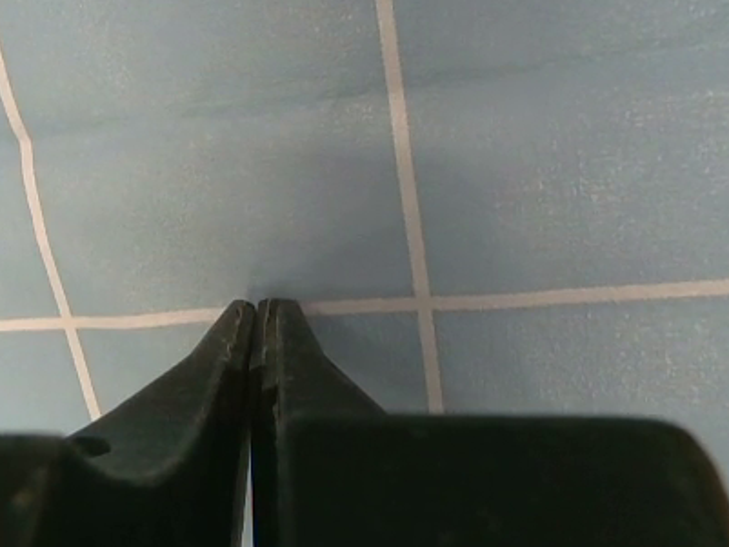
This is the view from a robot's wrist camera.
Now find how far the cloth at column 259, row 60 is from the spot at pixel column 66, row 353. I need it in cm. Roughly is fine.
Just about 8 cm.

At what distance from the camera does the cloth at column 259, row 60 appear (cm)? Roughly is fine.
Roughly 13 cm.

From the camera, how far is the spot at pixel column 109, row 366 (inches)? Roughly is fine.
The depth is 6 in.

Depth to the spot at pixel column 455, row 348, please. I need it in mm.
144 mm.

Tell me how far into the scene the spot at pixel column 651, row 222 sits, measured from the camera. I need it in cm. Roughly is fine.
About 13 cm.

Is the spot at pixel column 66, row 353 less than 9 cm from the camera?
no

